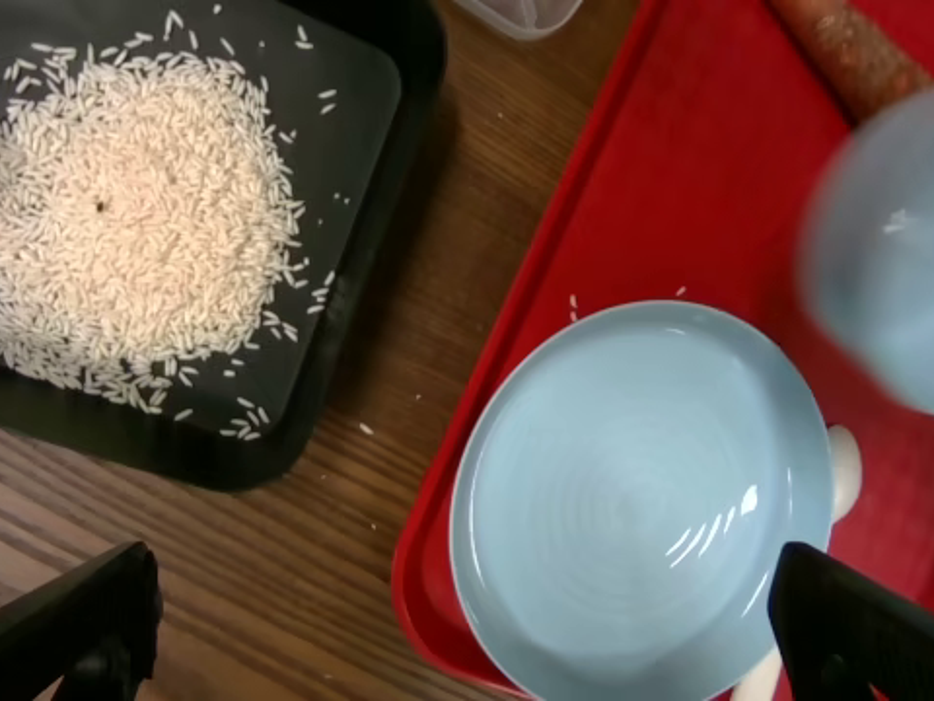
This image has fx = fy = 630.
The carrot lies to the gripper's right.
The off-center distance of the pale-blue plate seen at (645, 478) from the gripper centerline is 3.2 inches right.
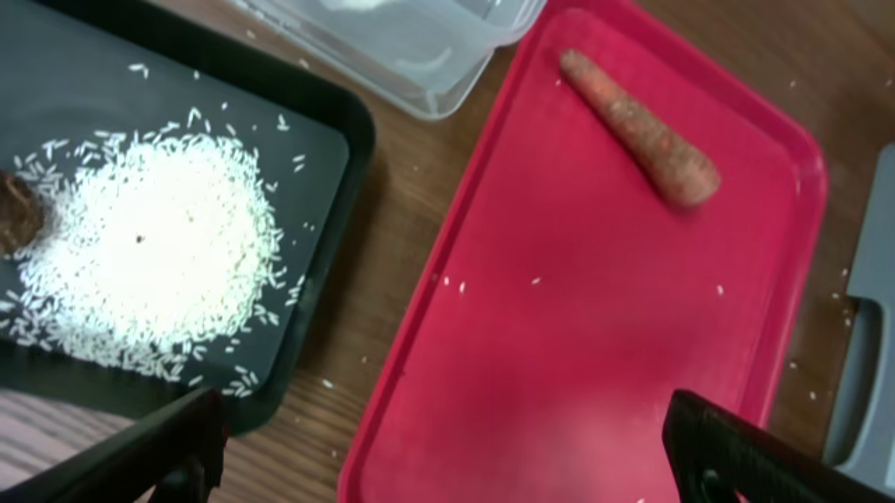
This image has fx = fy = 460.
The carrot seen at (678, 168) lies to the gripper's right.
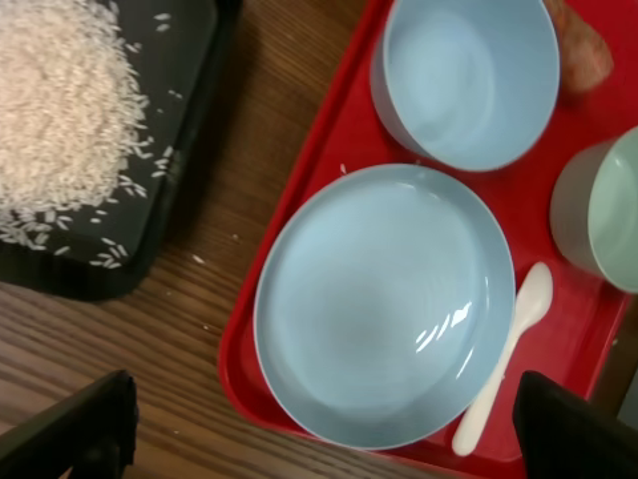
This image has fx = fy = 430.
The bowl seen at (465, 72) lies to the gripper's right.
